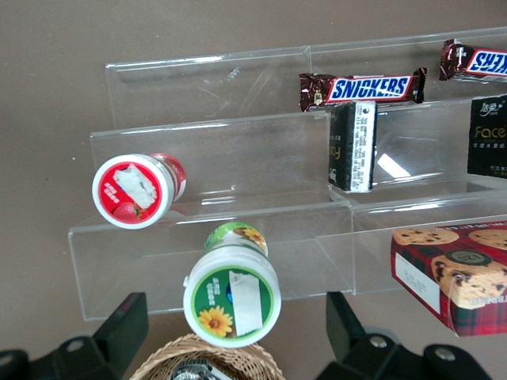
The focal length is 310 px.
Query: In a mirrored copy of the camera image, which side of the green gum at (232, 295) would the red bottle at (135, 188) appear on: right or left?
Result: right
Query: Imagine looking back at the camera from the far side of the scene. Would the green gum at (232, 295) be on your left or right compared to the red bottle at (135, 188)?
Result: left
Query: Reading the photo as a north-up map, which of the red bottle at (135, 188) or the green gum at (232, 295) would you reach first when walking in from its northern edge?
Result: the red bottle
